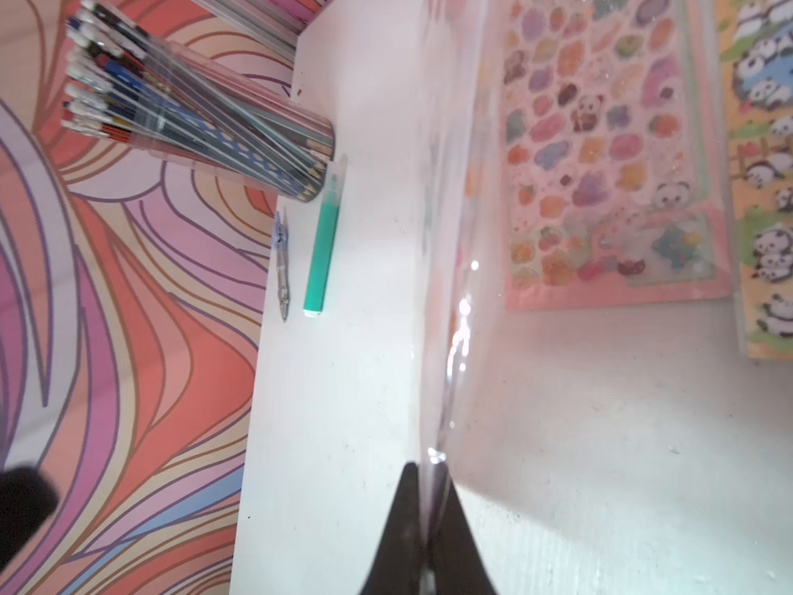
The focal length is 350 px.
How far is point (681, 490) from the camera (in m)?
0.130
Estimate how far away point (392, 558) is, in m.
0.063
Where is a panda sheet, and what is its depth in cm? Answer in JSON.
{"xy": [614, 157], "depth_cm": 16.3}
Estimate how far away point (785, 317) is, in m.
0.117
